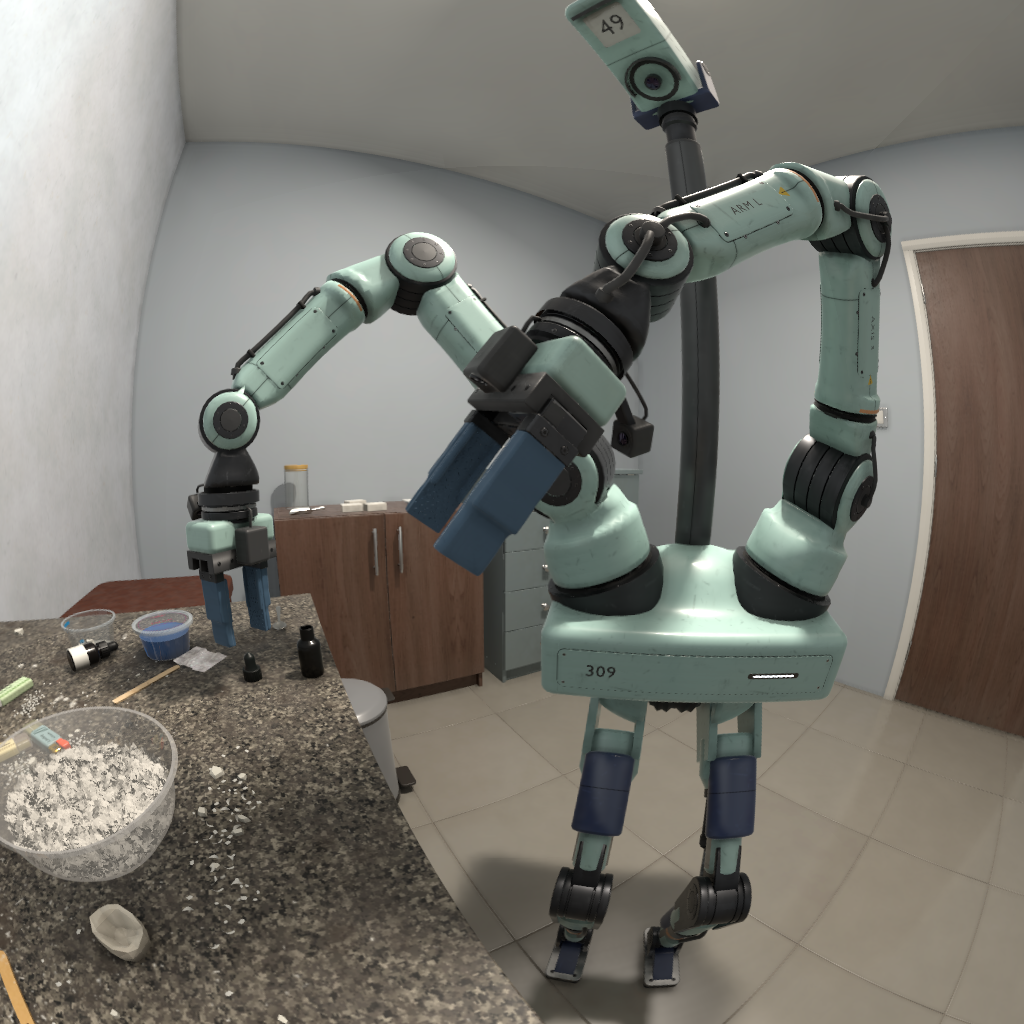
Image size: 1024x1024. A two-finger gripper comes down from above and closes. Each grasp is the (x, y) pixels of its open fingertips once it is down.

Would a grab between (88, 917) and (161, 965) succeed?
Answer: Yes

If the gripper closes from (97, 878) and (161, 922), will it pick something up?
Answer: No

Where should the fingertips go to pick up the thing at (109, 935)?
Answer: [[97, 959], [153, 914]]

